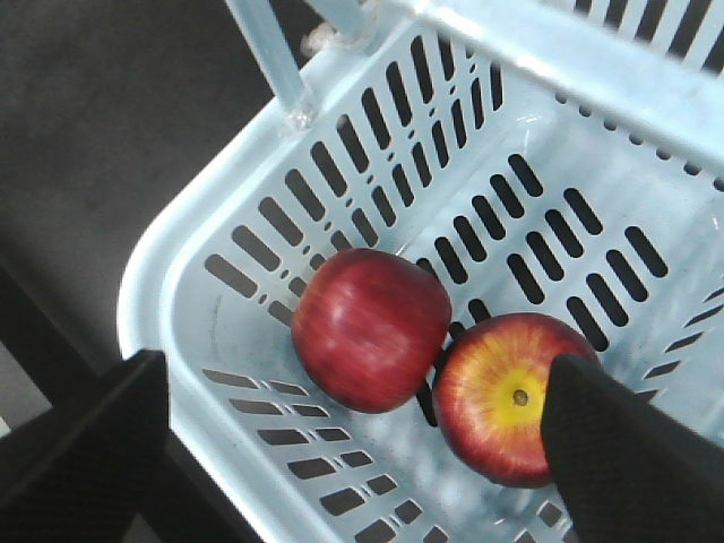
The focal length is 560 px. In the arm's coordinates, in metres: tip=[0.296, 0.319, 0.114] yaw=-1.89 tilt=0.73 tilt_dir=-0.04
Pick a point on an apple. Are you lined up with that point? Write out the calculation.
Apple: at (370, 319)
Going straight down, the gripper lands at: (436, 423)
Offset right in the image ≈ -0.029 m
Offset up in the image ≈ 0.046 m
Image right, in the arm's axes = (cos(yaw), sin(yaw)) = (cos(-1.89), sin(-1.89)) = (-0.314, -0.949)
Image up, in the arm's axes = (-sin(yaw), cos(yaw)) = (0.949, -0.314)
Move = offset right × image right + offset up × image up = -0.029 × (-0.314, -0.949) + 0.046 × (0.949, -0.314) = (0.053, 0.013) m
Target = tip + move = (0.296, 0.319) + (0.053, 0.013) = (0.349, 0.332) m
Length of the move = √(0.053² + 0.013²) = 0.055 m
Lined up (within 0.02 m)? 0.055 ≥ 0.02, so no
